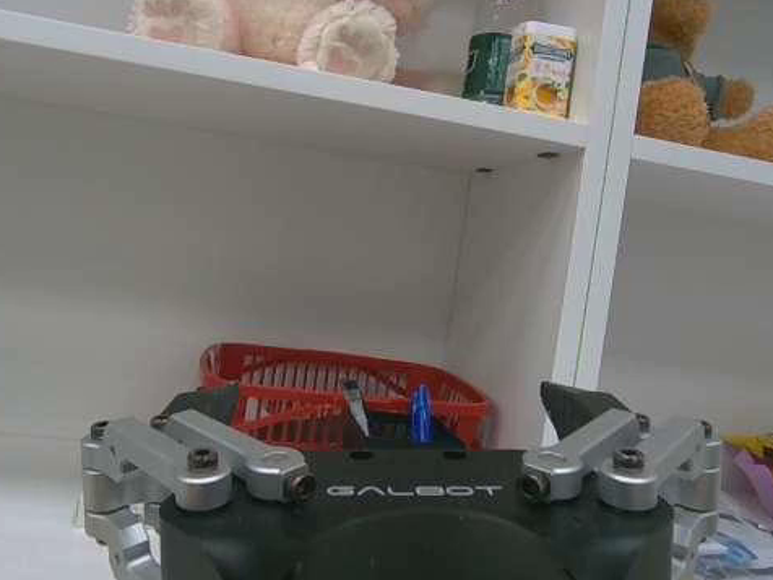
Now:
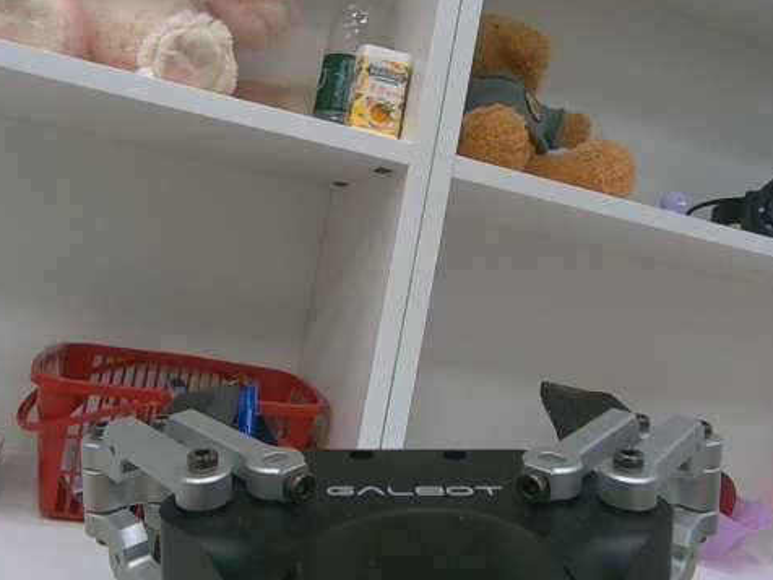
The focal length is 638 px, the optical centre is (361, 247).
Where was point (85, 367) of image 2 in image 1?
[238, 367]
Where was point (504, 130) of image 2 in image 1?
[682, 104]
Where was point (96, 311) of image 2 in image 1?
[243, 310]
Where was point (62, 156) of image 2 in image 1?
[204, 157]
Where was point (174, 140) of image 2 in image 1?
[322, 135]
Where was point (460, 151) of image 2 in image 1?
[638, 130]
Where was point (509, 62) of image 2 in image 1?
[663, 29]
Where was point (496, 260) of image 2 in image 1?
[644, 244]
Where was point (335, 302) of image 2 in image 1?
[489, 295]
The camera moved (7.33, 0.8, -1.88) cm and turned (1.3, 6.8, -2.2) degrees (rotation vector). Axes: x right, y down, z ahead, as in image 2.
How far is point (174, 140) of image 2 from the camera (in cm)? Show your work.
In image 1: (322, 135)
Lens distortion: small
Corrected for the turn = (322, 135) rotated by (-1.3, -6.8, 2.2) degrees = (250, 146)
Shift in x = 250 - 174 = 76 px
Pixels from centre = 250 - 361 = -111 px
Depth = (focal length · move right - pixels from centre · move ahead) / shift = (638 · 7.33 - (-111) · (-1.88)) / 76 = (4676.54 - 208.68) / 76 = 4467.86 / 76 = 58.8 cm
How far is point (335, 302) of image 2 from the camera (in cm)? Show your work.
In image 1: (489, 295)
Lens distortion: small
Corrected for the turn = (489, 295) rotated by (-1.3, -6.8, 2.2) degrees = (410, 312)
Shift in x = 410 - 335 = 75 px
Pixels from centre = 410 - 361 = 49 px
Depth = (focal length · move right - pixels from centre · move ahead) / shift = (638 · 7.33 - 49 · (-1.88)) / 75 = (4676.54 - (-92.12)) / 75 = 4768.66 / 75 = 63.6 cm
